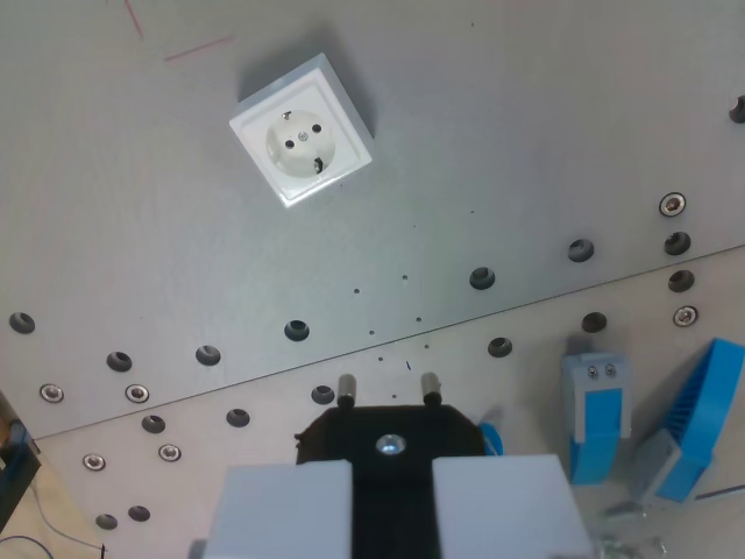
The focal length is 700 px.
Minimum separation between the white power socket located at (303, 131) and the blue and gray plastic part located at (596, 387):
8.3 inches
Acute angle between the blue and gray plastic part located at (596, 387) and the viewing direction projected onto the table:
3 degrees
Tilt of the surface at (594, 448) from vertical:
72 degrees
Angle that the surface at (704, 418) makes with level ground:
22 degrees
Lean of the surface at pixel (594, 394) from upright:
84 degrees
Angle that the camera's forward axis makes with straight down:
26 degrees
